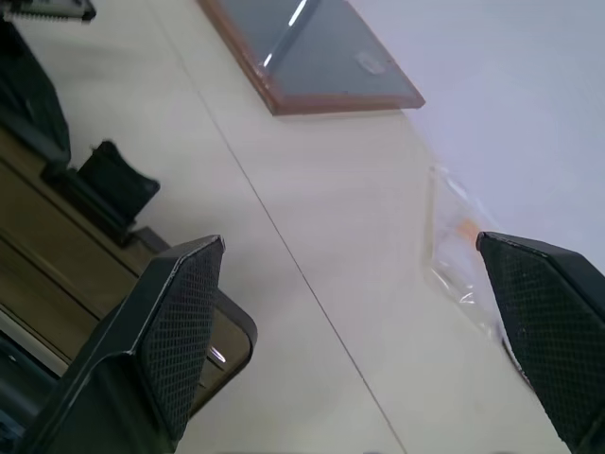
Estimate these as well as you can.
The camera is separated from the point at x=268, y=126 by 418 mm.
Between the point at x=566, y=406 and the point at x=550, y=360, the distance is 8 mm.
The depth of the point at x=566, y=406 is 69 mm.
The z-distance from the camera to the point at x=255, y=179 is 360 mm.
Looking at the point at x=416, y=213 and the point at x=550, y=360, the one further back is the point at x=416, y=213.
